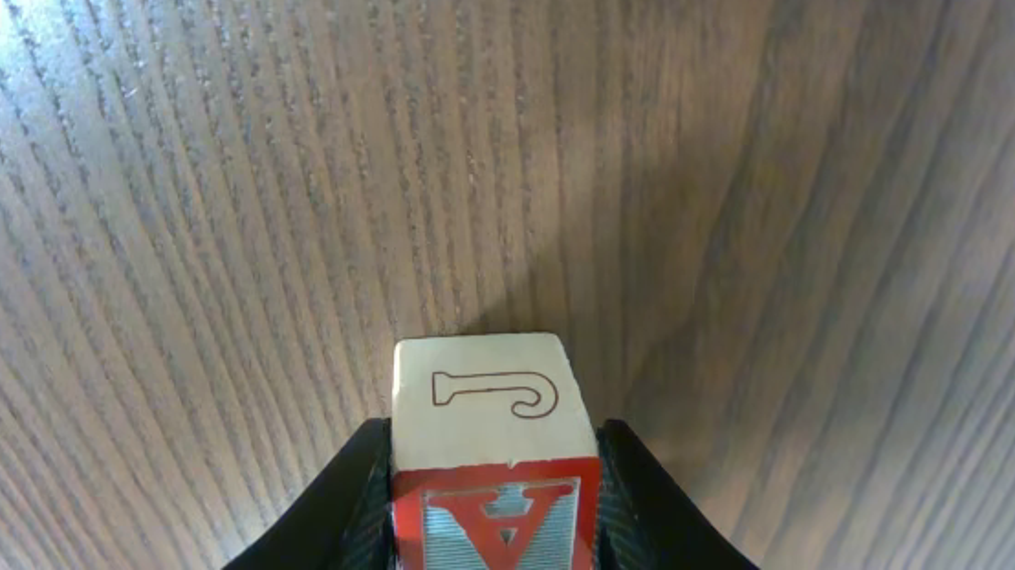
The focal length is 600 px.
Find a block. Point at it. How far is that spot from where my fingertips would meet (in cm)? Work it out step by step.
Where the fingertips would meet: pixel (484, 452), depth ≈ 9.5 cm
Block: pixel (495, 459), depth ≈ 8.0 cm
Forward = object depth - fingertip depth = 8.0 - 9.5 = -1.5 cm
Right of the fingertips ≈ 0.2 cm
Down from the fingertips ≈ -0.4 cm
Distance = √(forward² + right² + down²) = √((-1.5)² + 0.2² + (-0.4)²) = 1.6 cm
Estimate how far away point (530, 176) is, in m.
0.09
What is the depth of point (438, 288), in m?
0.10
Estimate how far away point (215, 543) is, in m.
0.13
